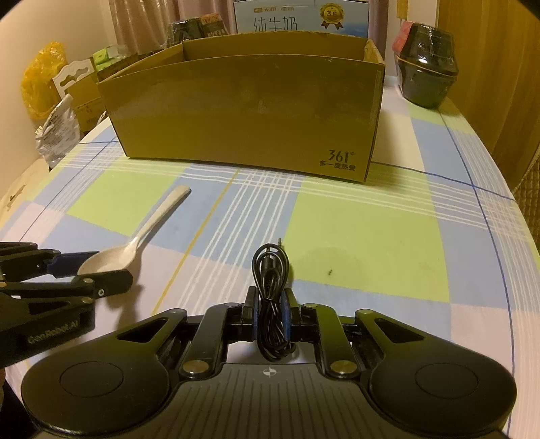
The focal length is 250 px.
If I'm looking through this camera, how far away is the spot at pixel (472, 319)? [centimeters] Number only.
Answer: 14.4
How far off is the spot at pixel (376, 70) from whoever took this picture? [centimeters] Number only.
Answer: 15.6
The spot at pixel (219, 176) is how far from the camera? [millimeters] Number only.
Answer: 275
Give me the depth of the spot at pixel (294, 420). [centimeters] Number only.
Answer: 4.0
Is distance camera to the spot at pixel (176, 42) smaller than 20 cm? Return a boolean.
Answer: False
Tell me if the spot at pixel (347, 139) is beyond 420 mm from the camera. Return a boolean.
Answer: False
